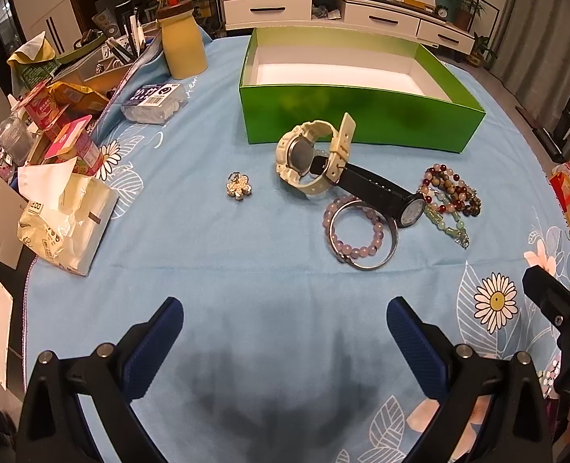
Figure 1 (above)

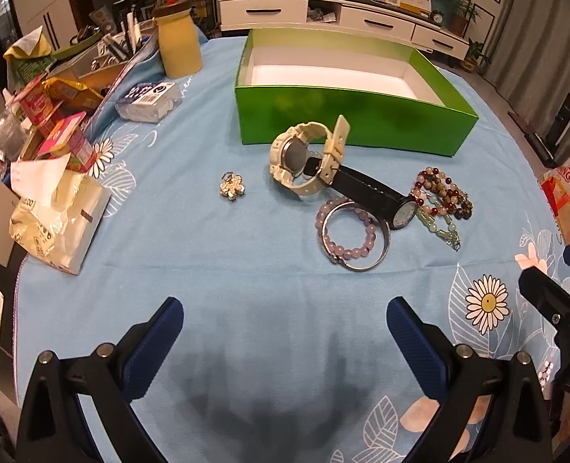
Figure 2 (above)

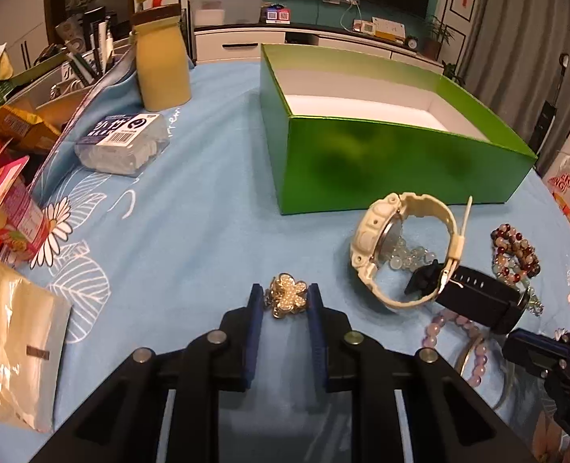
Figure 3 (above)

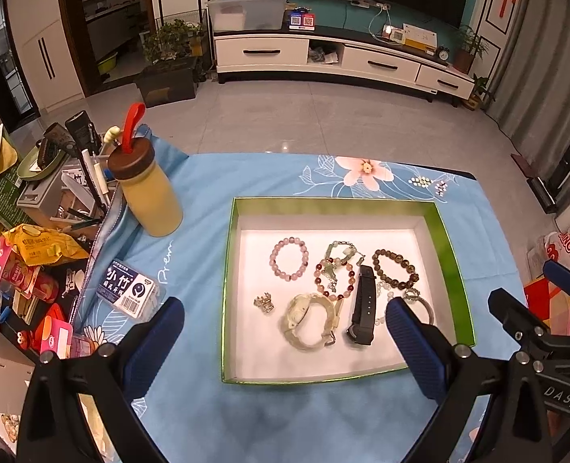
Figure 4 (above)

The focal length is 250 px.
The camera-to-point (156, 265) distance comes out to thirty-one centimetres.
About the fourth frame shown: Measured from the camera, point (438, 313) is twenty-eight centimetres away.
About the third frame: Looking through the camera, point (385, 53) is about one hundred forty-one centimetres away.
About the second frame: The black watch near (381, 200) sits nineteen centimetres from the camera.
